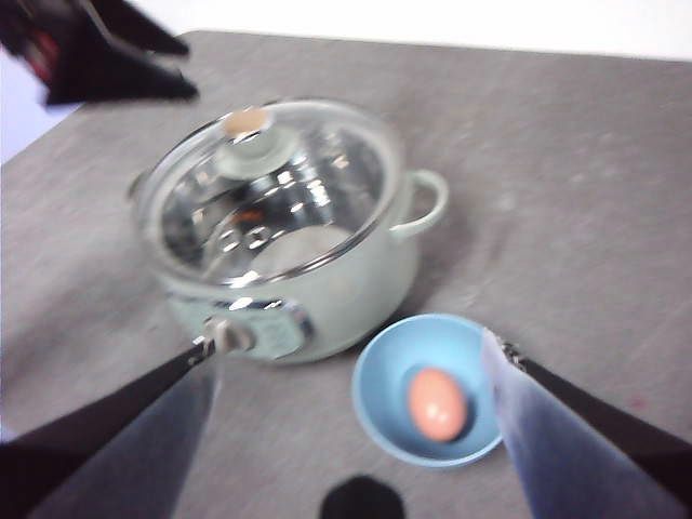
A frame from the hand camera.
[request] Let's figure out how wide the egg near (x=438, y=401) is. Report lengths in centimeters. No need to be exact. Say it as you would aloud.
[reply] Four centimetres.
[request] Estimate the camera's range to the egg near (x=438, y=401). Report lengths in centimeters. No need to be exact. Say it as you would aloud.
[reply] Thirty-seven centimetres.
